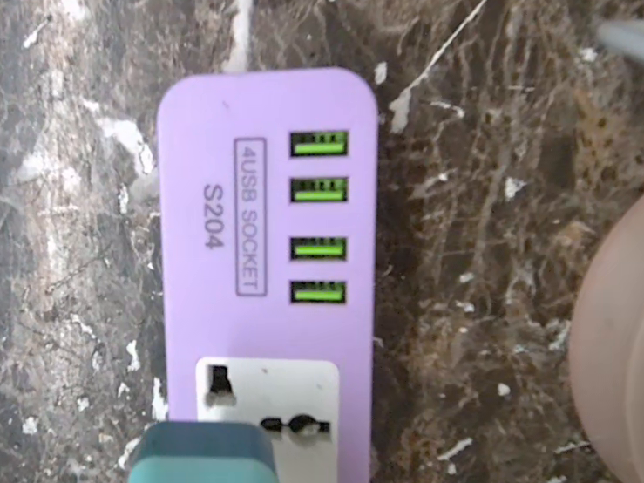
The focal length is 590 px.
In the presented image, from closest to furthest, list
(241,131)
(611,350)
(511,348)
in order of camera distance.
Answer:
1. (241,131)
2. (611,350)
3. (511,348)

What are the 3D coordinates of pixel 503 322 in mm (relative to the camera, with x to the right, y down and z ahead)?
(46, 20, 171)

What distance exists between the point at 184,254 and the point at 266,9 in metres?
0.07

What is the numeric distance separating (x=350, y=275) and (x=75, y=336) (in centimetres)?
8.8

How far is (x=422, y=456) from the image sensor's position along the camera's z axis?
0.579 ft

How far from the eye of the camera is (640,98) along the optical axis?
0.16 meters

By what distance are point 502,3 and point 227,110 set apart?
75 millimetres

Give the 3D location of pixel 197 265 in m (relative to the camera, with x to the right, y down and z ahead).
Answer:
(-0.030, 0.005, 0.133)

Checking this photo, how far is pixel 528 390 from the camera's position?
0.17m

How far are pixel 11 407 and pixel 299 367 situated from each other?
9.9 cm

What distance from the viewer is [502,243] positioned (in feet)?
0.55

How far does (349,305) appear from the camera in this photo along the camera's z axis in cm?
13.6

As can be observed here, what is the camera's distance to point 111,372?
6.63 inches

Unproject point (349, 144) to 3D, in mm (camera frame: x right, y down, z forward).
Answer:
(5, -20, 131)

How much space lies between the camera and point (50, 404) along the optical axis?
16.9 centimetres

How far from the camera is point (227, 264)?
133 millimetres

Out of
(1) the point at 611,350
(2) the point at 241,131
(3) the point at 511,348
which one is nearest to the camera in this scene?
(2) the point at 241,131

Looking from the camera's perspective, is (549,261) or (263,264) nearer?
(263,264)

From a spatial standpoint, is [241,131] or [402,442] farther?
[402,442]

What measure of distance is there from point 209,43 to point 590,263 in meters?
0.11

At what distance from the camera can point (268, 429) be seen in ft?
0.46

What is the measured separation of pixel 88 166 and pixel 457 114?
100 mm
